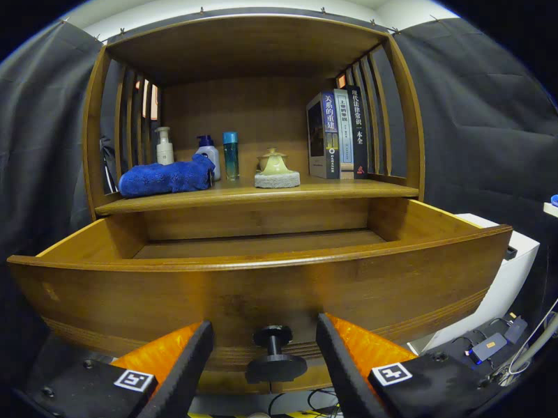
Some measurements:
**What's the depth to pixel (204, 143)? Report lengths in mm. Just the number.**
564

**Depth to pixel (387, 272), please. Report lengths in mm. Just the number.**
137

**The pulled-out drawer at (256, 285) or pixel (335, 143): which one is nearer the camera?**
pulled-out drawer at (256, 285)

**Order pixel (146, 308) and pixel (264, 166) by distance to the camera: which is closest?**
pixel (146, 308)

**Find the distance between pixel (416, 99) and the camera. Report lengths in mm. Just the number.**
307

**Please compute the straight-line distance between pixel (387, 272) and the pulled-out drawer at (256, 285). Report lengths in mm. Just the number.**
88

